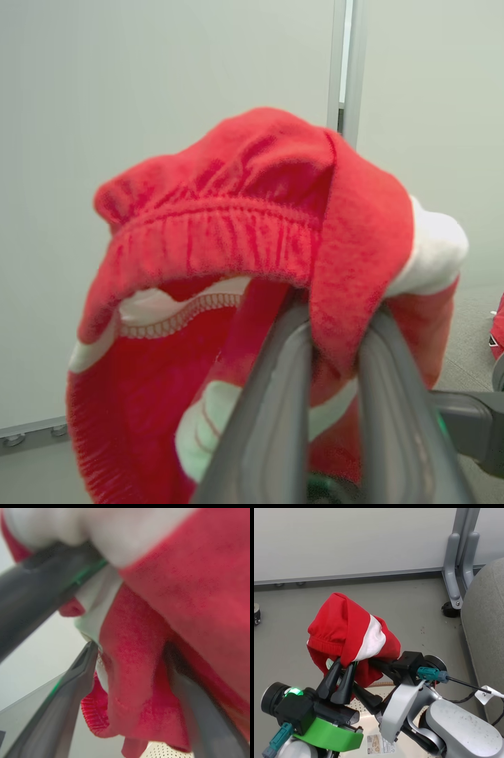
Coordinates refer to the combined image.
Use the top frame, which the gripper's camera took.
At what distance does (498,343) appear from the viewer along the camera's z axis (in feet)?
1.395

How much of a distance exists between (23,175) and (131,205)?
66.7 cm

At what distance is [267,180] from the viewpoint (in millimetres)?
80

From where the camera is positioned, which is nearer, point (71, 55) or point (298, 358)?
point (298, 358)

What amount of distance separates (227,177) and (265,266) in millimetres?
23

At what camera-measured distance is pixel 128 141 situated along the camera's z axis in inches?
26.44

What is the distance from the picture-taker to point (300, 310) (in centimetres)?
8.1

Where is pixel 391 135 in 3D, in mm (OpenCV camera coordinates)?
(361, -305, 832)

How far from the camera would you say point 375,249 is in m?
0.073

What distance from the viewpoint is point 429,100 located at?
2.734 ft

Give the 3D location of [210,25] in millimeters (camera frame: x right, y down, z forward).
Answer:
(-77, -423, 647)

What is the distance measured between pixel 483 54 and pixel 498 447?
1.123 m

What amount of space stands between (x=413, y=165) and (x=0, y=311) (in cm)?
96.7

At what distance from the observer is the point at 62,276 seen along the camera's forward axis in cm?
71.0

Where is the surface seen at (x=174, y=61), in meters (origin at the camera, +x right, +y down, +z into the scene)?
(-0.138, -0.349, 0.650)

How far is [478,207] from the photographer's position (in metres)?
0.996

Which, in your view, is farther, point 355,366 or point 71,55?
point 71,55

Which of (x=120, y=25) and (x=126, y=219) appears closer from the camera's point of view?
(x=126, y=219)

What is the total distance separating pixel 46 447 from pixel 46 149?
61.7cm

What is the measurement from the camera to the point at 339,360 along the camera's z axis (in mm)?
75

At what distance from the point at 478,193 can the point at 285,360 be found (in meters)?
1.176

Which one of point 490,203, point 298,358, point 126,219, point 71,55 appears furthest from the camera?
point 490,203

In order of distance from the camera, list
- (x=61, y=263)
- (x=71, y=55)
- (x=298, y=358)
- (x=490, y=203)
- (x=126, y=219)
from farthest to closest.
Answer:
(x=490, y=203) > (x=61, y=263) > (x=71, y=55) > (x=126, y=219) > (x=298, y=358)
